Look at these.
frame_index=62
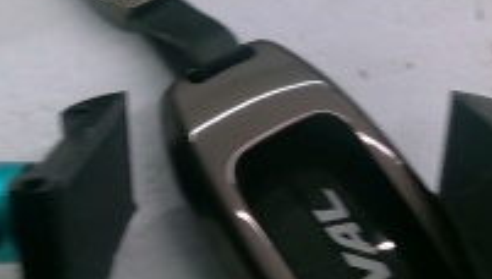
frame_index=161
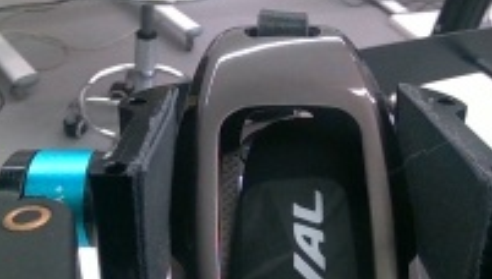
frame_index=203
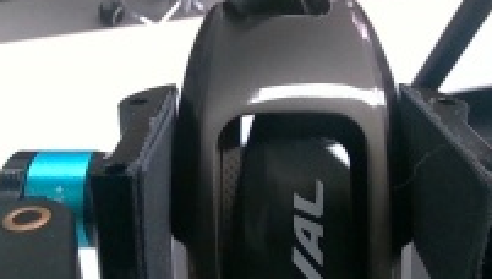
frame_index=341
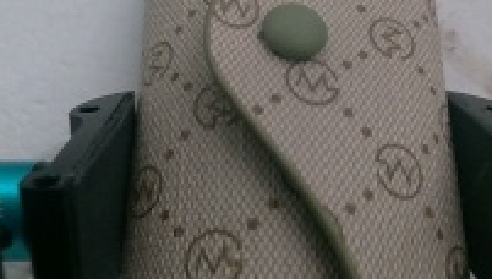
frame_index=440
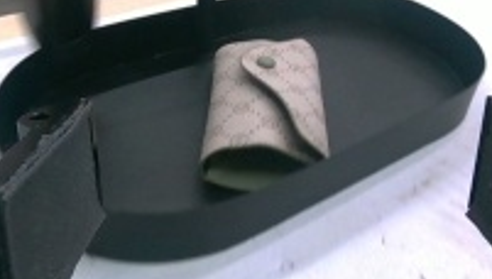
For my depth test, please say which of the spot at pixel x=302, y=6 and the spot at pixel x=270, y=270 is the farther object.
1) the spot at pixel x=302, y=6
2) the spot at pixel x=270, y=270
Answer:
1
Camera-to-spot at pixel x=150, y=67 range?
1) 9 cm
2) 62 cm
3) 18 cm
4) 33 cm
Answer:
4
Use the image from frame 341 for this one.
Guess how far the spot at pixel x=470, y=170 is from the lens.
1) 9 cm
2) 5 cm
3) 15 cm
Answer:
1
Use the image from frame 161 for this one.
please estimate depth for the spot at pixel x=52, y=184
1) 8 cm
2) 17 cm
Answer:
1
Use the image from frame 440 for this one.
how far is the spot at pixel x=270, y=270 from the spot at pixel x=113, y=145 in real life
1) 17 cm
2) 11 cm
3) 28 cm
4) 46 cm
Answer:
2
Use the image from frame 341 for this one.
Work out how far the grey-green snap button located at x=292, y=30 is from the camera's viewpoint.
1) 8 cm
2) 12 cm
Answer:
1
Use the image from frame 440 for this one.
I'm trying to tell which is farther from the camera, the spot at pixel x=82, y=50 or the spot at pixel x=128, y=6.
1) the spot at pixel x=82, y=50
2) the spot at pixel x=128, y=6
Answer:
2
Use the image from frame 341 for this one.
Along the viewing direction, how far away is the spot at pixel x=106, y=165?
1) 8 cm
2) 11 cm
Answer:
1
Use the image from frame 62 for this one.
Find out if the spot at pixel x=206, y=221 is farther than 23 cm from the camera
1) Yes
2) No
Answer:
2
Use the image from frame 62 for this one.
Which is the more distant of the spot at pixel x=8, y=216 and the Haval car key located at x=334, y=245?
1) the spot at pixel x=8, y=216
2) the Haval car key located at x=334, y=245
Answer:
2
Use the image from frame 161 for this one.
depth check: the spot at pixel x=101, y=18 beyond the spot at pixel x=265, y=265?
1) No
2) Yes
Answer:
2
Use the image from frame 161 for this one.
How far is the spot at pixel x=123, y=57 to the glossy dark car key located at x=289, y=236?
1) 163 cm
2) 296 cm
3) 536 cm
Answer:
1
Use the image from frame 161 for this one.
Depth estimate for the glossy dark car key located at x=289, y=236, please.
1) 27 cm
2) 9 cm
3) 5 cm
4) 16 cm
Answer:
2
